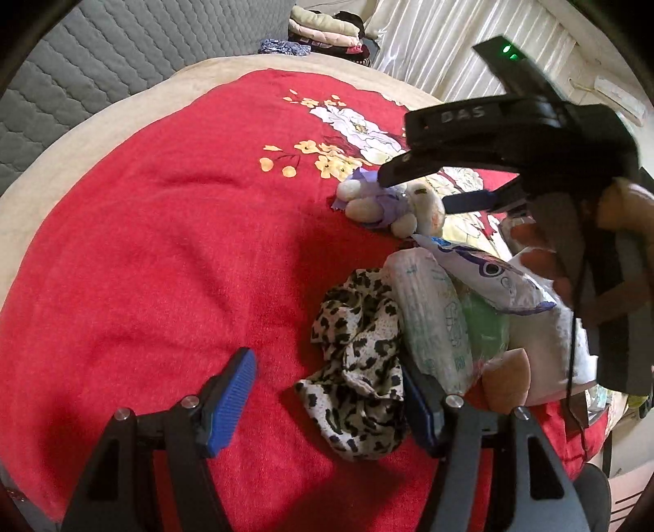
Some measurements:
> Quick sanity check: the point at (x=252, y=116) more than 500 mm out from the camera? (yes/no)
No
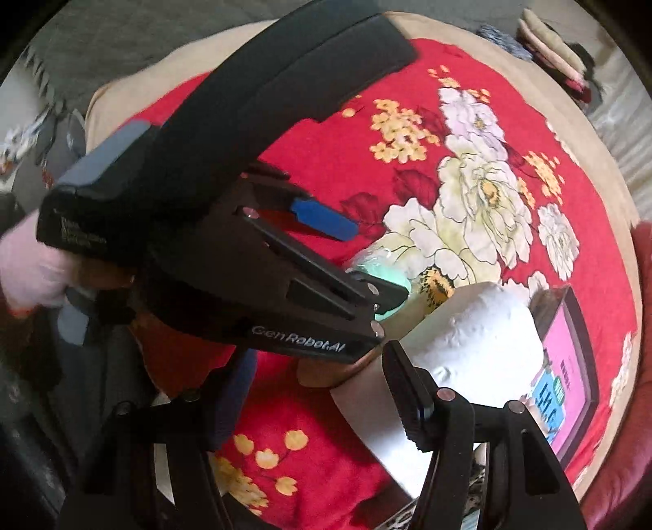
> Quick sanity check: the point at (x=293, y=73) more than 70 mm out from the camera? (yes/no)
No
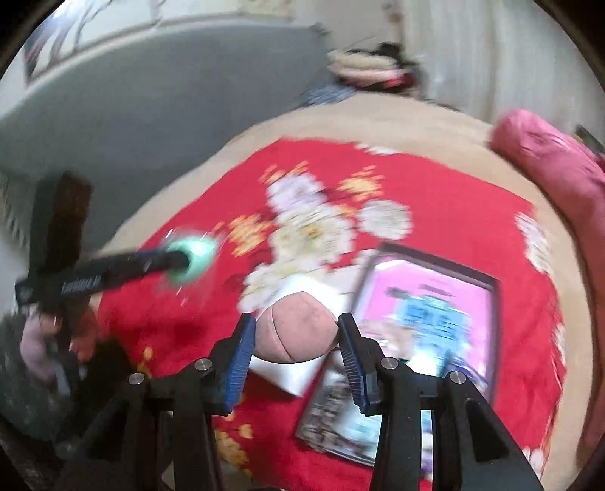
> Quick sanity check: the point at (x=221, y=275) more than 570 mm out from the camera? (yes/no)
No
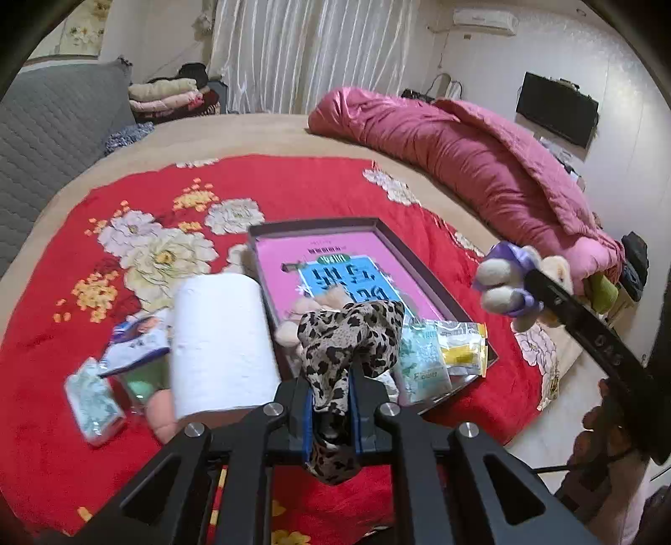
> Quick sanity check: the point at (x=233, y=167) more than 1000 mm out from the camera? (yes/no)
No
